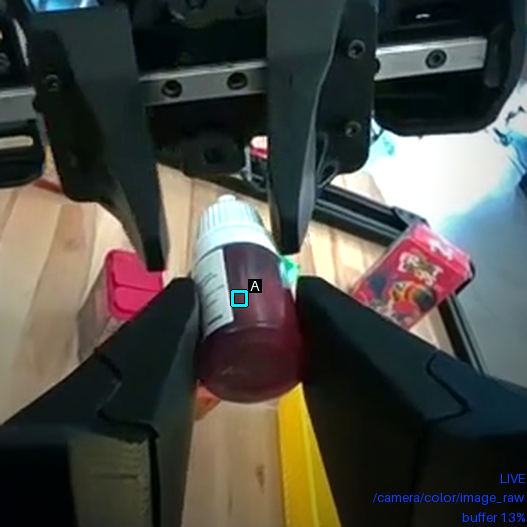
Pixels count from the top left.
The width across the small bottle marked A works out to 0.016 metres.
